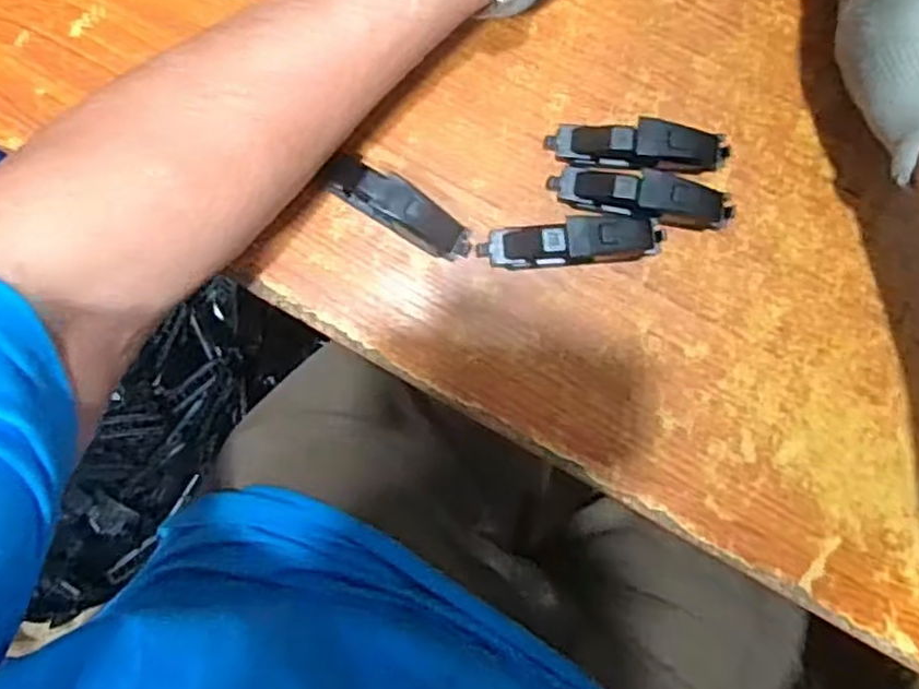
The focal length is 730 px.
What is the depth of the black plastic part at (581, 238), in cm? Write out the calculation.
Opposite edges: (477, 248), (662, 234)
Actual size ≈ 8.3 cm
Size in the image = √((662 - 477)² + (248 - 234)²) = 186 px
Depth = focal length · actual size / size in the image = 730 · 8.3 / 186 = 32.6 cm
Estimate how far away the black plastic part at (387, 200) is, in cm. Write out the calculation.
Opposite edges: (328, 164), (471, 250)
Actual size ≈ 7.5 cm
Size in the image = √((471 - 328)² + (250 - 164)²) = 167 px
Depth = focal length · actual size / size in the image = 730 · 7.5 / 167 = 32.8 cm
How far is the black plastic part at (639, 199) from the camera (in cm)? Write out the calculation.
Opposite edges: (549, 179), (732, 214)
Actual size ≈ 8.4 cm
Size in the image = √((732 - 549)² + (214 - 179)²) = 186 px
Depth = focal length · actual size / size in the image = 730 · 8.4 / 186 = 33.0 cm
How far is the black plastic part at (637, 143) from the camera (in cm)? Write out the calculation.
Opposite edges: (546, 137), (729, 152)
Actual size ≈ 8.4 cm
Size in the image = √((729 - 546)² + (152 - 137)²) = 184 px
Depth = focal length · actual size / size in the image = 730 · 8.4 / 184 = 33.3 cm
